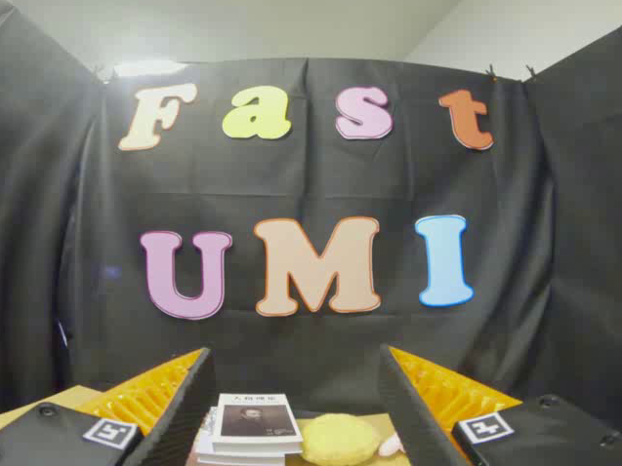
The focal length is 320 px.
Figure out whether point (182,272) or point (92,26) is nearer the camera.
Point (182,272).

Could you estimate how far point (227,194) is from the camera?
Roughly 1014 millimetres.

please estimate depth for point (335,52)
Roughly 2479 millimetres.

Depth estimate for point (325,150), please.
Roughly 1041 millimetres.

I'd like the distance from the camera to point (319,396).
Roughly 892 millimetres.

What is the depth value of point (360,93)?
Roughly 1075 millimetres.

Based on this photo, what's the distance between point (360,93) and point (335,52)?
Roughly 1909 millimetres.

